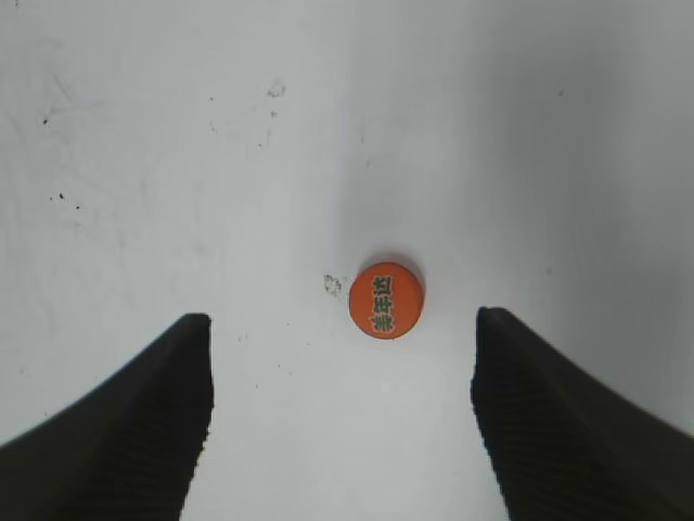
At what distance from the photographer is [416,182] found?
21.0cm

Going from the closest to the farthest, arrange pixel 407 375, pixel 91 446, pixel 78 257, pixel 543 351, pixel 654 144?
1. pixel 91 446
2. pixel 543 351
3. pixel 654 144
4. pixel 407 375
5. pixel 78 257

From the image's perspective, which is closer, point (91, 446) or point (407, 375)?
point (91, 446)

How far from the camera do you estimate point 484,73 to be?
202 millimetres

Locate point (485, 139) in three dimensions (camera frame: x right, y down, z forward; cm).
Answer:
(5.2, -3.9, 20.4)

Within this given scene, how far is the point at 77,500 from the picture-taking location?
0.062 m

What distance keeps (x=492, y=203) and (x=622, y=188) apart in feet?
0.150

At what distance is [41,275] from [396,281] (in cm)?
16.7

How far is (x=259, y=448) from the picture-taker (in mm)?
232

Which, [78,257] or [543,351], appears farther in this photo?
[78,257]

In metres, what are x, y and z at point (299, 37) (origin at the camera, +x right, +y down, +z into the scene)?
(-0.020, -0.082, 0.216)

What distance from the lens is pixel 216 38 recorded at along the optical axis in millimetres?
223

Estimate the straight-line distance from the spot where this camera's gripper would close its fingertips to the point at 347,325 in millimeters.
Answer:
99

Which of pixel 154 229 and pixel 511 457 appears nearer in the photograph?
pixel 511 457

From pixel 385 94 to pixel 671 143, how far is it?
0.344 ft

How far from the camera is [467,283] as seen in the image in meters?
0.209

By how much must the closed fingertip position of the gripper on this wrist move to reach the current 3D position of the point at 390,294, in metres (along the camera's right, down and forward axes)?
(0.017, -0.005, 0.081)

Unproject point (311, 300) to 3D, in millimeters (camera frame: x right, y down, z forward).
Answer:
(-16, 25, 222)

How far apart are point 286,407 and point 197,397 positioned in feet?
0.414

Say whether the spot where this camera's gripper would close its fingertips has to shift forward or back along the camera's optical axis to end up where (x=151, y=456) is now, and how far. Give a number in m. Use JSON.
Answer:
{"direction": "back", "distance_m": 0.035}

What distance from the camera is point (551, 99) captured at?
19.8 centimetres

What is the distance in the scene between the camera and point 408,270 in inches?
8.14

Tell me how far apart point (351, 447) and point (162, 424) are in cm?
14.7

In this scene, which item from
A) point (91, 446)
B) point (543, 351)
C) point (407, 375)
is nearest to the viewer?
point (91, 446)

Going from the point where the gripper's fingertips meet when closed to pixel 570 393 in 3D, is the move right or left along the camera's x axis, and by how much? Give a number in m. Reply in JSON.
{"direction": "right", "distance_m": 0.036}

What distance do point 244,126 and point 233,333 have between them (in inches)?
3.49

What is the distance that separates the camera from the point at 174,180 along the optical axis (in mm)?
232
